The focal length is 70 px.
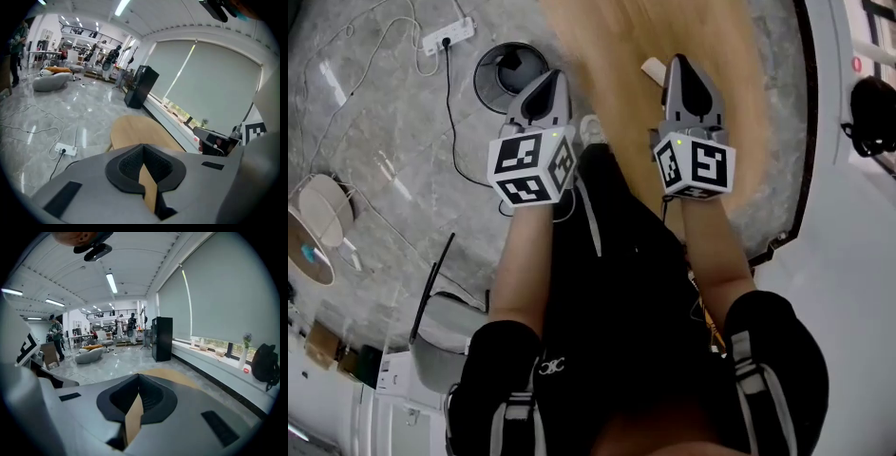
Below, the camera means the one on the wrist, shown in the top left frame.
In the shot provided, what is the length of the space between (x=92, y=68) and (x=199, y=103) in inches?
167.97

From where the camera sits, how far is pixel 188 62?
1200 millimetres

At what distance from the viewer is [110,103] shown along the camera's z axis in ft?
4.53

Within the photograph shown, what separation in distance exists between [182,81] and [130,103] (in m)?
1.36

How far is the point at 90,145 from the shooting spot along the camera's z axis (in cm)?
53.8

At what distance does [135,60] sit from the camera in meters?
2.62

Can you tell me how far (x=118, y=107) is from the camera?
1401 millimetres

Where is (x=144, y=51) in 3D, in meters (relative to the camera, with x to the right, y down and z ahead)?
(0.110, -2.500, 2.219)

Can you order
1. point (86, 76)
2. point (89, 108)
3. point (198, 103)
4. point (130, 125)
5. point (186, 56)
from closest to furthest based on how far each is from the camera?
point (130, 125)
point (89, 108)
point (198, 103)
point (186, 56)
point (86, 76)

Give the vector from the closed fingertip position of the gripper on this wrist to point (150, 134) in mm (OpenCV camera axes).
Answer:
(55, 114, 349)

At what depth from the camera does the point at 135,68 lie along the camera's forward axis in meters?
2.55

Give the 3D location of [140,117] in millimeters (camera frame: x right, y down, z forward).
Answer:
(-8, 56, 601)

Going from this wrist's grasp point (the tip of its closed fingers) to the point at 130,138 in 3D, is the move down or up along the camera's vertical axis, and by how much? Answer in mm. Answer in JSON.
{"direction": "down", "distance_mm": 97}

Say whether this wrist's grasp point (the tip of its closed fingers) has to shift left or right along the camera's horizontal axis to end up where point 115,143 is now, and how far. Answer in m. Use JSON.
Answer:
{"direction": "left", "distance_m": 0.131}

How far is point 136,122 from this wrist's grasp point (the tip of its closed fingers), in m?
0.40

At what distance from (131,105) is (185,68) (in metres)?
1.64

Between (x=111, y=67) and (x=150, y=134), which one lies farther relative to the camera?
(x=111, y=67)

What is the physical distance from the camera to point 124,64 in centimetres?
351.4

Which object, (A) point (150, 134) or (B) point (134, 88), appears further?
(B) point (134, 88)

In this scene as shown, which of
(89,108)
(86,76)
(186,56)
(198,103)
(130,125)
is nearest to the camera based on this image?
(130,125)

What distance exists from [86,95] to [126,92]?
135.2 cm

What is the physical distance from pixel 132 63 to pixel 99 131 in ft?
11.12

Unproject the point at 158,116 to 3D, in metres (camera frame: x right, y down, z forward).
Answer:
(0.400, 0.115, 1.560)

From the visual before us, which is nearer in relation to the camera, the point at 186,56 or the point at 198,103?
the point at 198,103

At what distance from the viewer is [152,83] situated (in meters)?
1.47

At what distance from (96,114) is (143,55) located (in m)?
2.84

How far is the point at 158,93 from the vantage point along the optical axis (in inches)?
73.54
